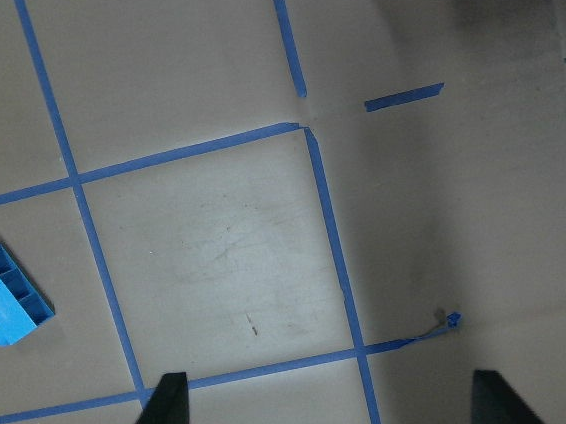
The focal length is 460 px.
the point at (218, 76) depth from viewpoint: 0.440 meters
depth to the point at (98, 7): 0.439 meters
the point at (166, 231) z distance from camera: 0.472 meters
